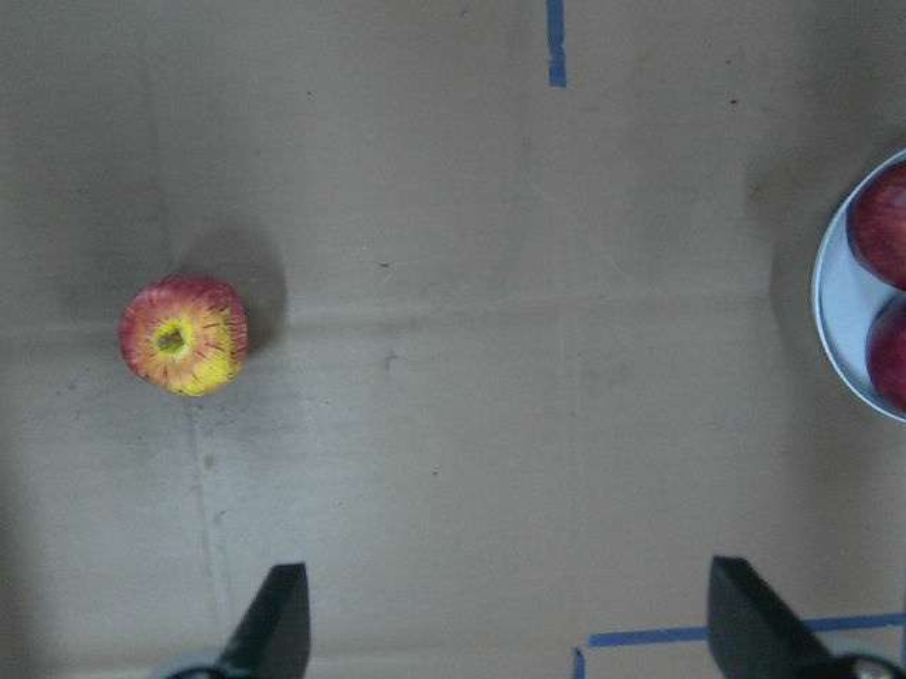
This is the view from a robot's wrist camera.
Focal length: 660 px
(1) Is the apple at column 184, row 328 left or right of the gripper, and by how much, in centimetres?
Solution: Left 16.2 centimetres
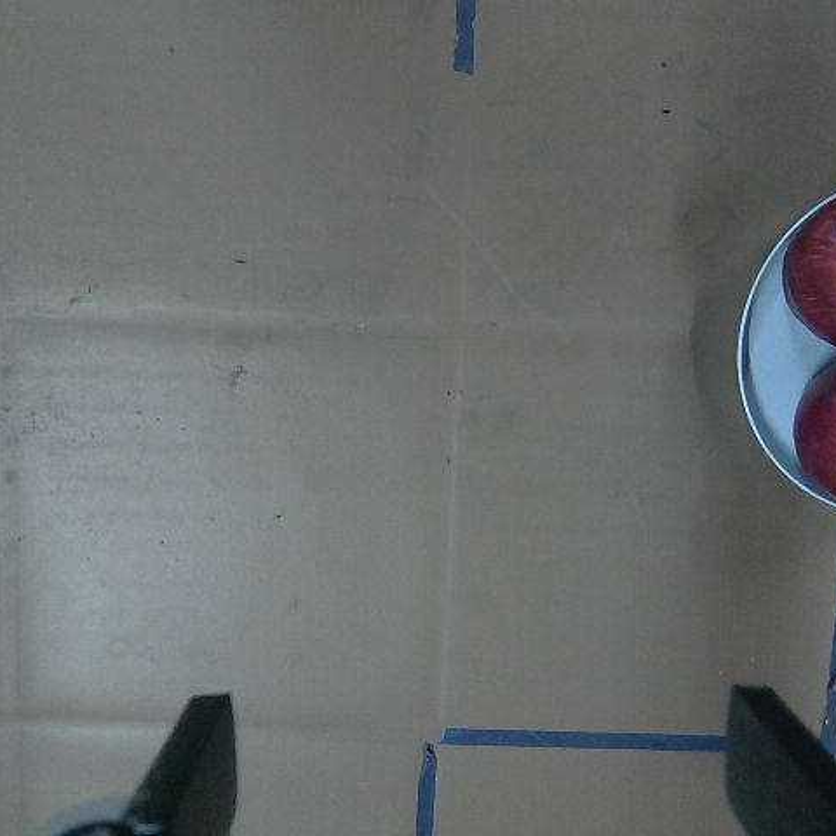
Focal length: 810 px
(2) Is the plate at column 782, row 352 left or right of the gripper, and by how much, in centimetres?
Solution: Right 18.2 centimetres
